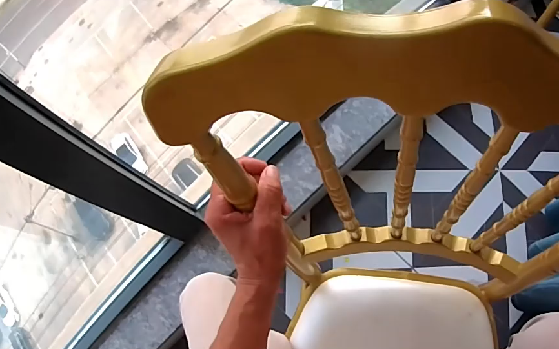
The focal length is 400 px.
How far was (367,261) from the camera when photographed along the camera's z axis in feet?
3.504

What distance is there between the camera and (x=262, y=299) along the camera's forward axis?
374 mm

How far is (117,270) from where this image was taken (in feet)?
3.235

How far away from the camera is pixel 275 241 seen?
0.361 m

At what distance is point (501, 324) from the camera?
88.2cm

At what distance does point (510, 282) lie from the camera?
472 millimetres

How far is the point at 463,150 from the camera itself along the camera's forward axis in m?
1.073

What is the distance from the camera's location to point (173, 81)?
22.7 centimetres

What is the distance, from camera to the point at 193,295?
0.659 m
